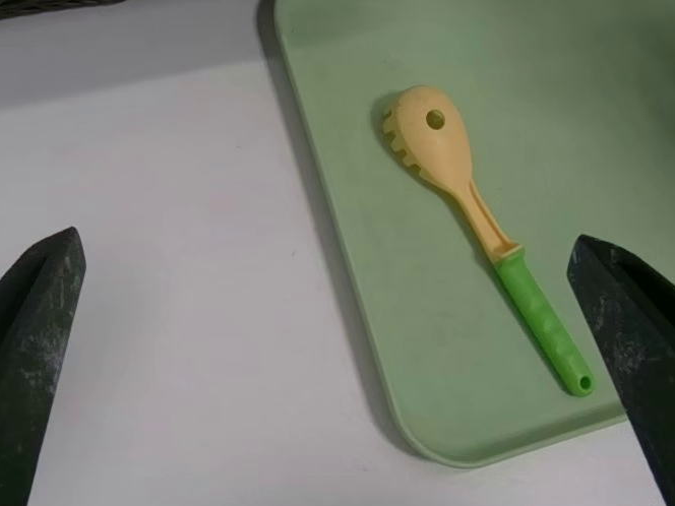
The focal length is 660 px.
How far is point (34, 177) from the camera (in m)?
0.314
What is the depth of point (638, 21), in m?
0.376
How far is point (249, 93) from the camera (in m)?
0.338
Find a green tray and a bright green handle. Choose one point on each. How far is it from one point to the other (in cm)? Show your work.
Green tray: pixel (543, 20), depth ≈ 36.8 cm
Bright green handle: pixel (525, 292), depth ≈ 31.7 cm
Offset in the image plane ≈ 15.5 cm
Depth offset = 36.8 - 31.7 = 5.1 cm
Distance = sqrt(offset in the image plane^2 + depth offset^2) = sqrt(15.5^2 + 5.1^2) = 16.3 cm
